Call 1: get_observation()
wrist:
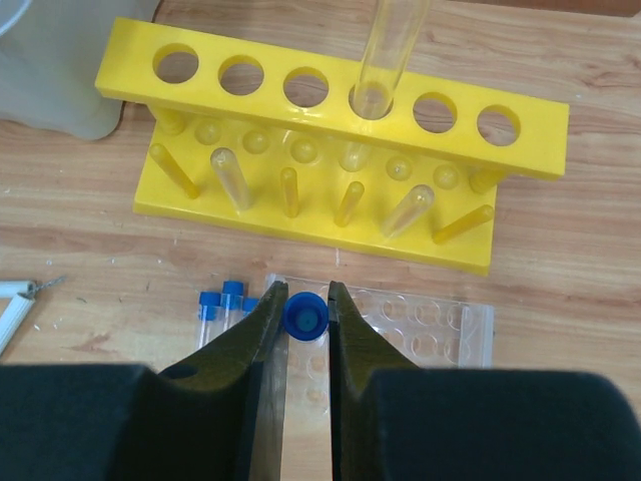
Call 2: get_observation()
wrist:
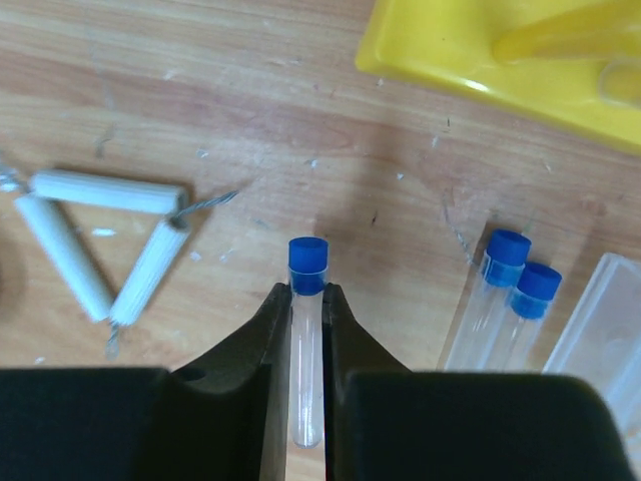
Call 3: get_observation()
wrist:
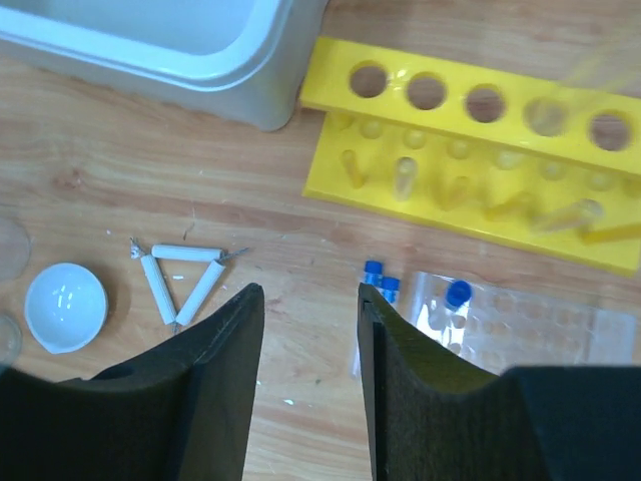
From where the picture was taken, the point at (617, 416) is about 3.2cm away.
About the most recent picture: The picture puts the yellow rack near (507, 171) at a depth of 29.3cm.
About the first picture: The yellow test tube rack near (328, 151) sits 28.3cm from the camera.
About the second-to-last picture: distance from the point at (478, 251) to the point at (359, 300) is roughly 4.7cm
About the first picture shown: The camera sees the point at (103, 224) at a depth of 28.0cm.
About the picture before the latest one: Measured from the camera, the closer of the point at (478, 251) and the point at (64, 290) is the point at (478, 251).
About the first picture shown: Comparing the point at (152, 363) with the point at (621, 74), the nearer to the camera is the point at (152, 363).
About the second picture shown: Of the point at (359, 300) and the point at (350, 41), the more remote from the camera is the point at (359, 300).
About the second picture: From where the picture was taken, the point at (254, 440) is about 6.9cm away.
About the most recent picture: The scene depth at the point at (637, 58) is 30.1cm.
